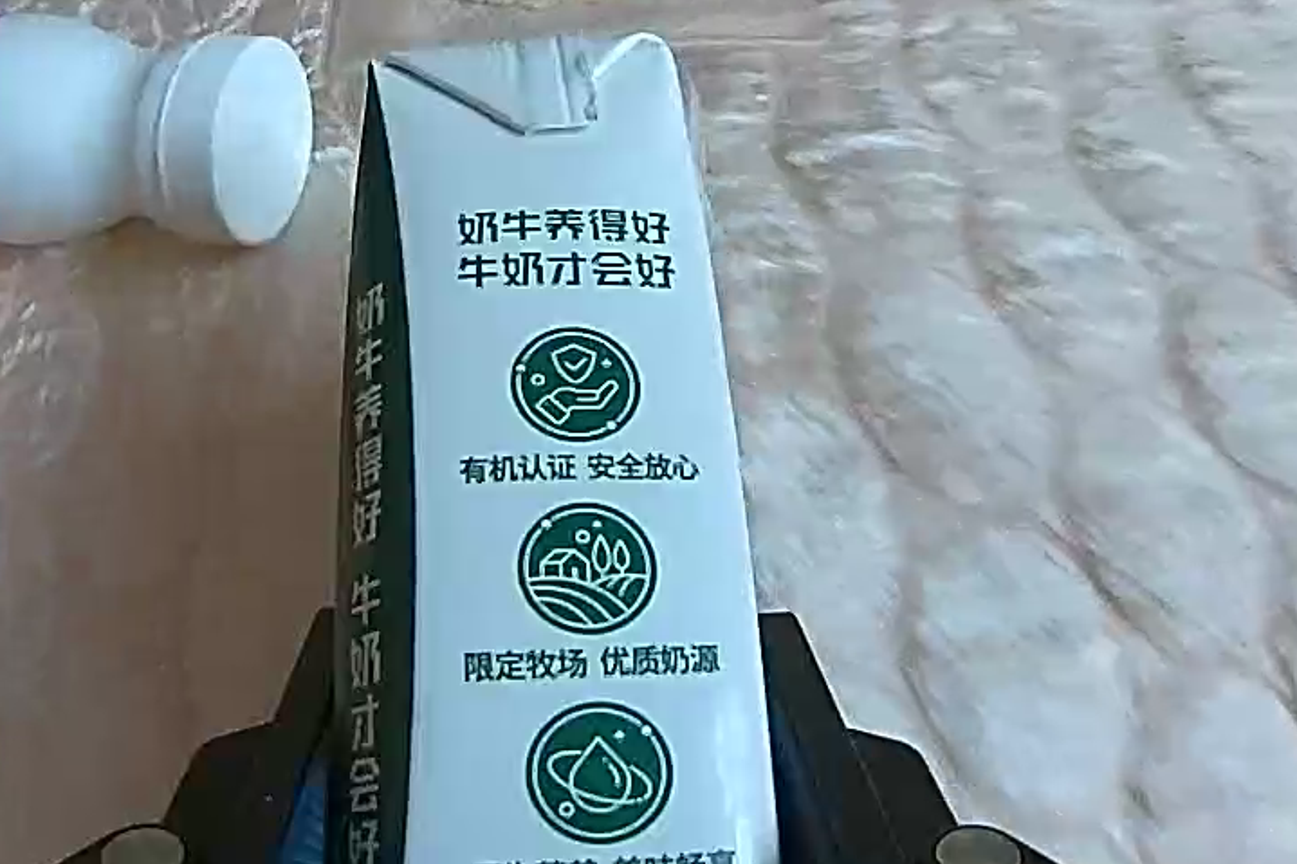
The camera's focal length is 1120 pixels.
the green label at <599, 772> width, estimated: 1.1 cm.
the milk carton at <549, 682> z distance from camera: 8.4 cm.
